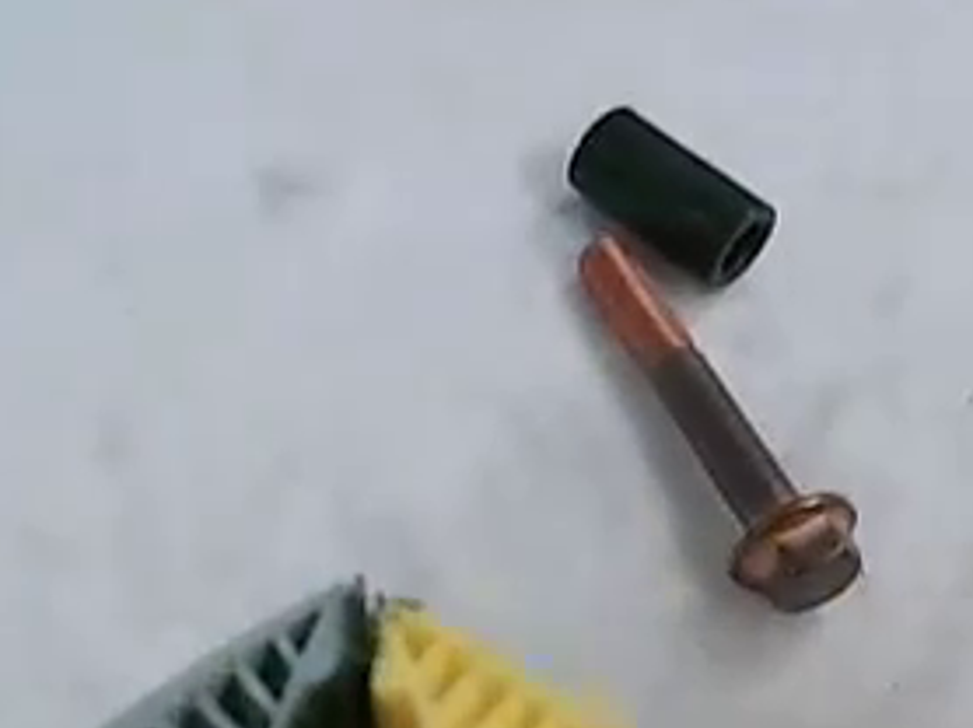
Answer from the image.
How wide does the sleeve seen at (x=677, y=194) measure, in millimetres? 19 millimetres
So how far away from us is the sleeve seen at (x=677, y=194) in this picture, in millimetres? 291 millimetres
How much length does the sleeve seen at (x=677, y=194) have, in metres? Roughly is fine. 0.04 metres
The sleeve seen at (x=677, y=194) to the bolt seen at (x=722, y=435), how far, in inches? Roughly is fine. 2 inches
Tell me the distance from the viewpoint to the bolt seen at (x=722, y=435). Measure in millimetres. 262 millimetres
